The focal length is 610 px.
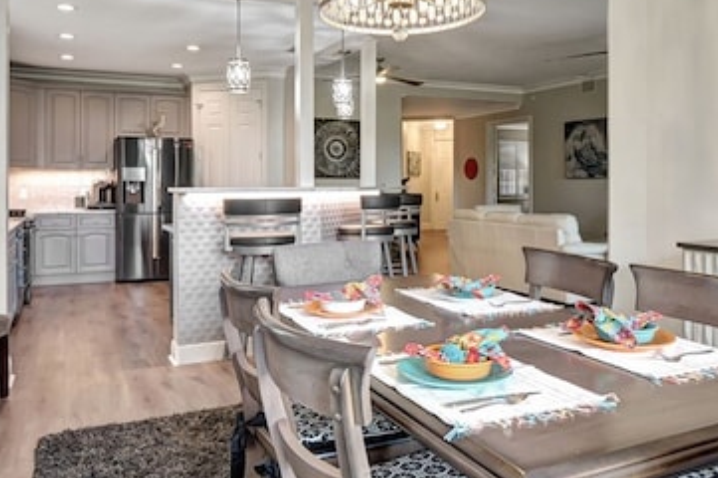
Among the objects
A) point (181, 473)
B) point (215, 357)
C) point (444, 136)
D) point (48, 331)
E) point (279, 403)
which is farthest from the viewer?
point (444, 136)

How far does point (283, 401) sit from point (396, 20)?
174cm

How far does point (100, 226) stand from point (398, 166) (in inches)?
168

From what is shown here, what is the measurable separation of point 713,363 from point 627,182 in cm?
263

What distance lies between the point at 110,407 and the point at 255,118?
5868mm

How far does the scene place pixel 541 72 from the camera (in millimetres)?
8750

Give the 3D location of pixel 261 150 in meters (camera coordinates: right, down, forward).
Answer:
(-1.37, -1.27, 8.67)

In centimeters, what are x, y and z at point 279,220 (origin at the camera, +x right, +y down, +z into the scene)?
(-57, -15, 449)

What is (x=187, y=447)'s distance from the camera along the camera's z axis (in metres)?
2.82

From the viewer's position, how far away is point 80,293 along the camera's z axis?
22.7 ft

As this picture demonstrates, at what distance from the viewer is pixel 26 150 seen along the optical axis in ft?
25.4

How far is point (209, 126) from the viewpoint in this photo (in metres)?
8.45

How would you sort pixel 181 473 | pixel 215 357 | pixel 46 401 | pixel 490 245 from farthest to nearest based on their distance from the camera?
pixel 490 245
pixel 215 357
pixel 46 401
pixel 181 473

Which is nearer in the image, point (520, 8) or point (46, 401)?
point (46, 401)

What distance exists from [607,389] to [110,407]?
2836 mm

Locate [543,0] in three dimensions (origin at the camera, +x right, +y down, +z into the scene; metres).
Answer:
(1.66, -2.13, 5.33)

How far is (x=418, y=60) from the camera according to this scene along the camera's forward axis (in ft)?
25.6

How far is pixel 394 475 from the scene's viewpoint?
5.12 ft

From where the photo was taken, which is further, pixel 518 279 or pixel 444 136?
pixel 444 136

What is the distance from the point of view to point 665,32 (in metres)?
3.59

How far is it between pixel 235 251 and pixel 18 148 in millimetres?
5018

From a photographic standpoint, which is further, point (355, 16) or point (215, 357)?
point (215, 357)

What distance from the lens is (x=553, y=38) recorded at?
6.72 meters
